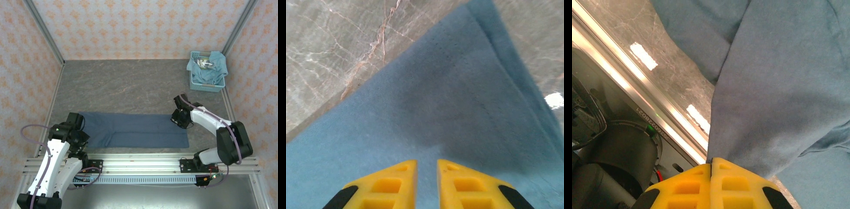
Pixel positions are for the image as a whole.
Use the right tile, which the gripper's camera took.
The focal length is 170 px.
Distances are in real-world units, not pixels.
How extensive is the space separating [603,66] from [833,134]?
0.243 m

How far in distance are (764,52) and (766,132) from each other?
0.077 meters

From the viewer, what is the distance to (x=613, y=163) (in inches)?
4.63

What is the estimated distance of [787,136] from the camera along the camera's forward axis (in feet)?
0.553

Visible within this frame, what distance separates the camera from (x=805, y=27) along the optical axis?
0.488ft

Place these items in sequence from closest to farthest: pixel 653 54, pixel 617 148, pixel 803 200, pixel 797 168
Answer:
pixel 617 148
pixel 653 54
pixel 797 168
pixel 803 200

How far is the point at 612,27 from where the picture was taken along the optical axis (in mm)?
141

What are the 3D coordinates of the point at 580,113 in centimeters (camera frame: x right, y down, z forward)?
(-12.3, 0.8, 16.2)

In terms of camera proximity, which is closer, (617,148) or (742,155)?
(617,148)

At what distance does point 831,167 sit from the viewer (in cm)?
21.1

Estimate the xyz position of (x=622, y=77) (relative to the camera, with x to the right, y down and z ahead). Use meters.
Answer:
(-0.080, -0.026, 0.158)

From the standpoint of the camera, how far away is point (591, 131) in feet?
0.557

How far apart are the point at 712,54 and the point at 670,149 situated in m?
0.110

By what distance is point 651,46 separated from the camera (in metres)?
0.149

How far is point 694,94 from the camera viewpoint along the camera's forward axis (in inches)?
6.65

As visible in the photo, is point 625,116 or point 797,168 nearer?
point 625,116

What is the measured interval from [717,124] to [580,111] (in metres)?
0.132

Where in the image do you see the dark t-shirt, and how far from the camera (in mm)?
(780, 87), 165 mm
